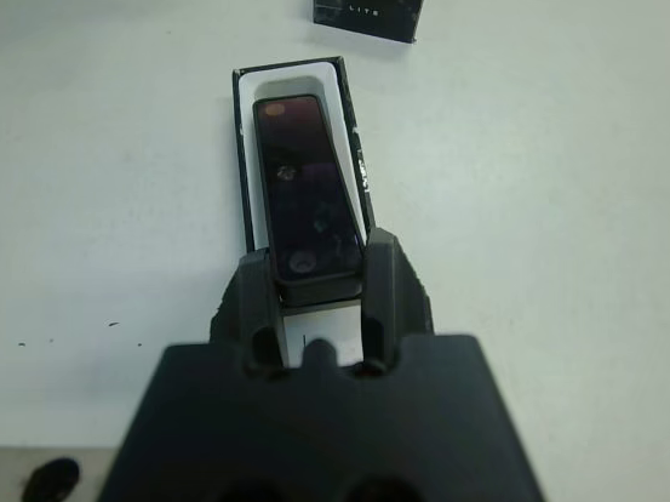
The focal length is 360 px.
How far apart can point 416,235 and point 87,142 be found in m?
0.157

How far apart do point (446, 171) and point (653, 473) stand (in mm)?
142

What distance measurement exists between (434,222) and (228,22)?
0.491 feet

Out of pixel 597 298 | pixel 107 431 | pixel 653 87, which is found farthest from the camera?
pixel 653 87

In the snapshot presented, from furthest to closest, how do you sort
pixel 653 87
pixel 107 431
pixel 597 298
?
pixel 653 87 > pixel 597 298 > pixel 107 431

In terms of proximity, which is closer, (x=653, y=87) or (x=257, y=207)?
(x=257, y=207)

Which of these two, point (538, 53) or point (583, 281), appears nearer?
point (583, 281)

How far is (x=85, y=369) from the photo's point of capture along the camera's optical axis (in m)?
0.136

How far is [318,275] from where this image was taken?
12.7cm

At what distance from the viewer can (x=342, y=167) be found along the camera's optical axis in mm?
143

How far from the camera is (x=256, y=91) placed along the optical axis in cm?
15.3

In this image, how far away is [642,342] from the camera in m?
0.145

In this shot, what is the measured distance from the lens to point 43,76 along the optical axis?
0.581 ft

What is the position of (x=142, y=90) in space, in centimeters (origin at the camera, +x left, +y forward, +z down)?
(9.4, 17.6, -7.9)

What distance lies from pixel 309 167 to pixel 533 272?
0.103 meters

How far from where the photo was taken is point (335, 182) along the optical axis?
13.9 centimetres

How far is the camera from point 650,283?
0.500 feet

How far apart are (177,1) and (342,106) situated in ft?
0.402

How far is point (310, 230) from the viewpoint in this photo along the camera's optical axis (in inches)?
5.22

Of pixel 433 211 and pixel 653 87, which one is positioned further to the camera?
pixel 653 87

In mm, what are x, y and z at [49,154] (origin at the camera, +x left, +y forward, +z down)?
(132, 164, -45)

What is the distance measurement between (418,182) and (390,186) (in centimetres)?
1.3

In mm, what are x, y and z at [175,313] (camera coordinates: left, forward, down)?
(65, 144, 25)
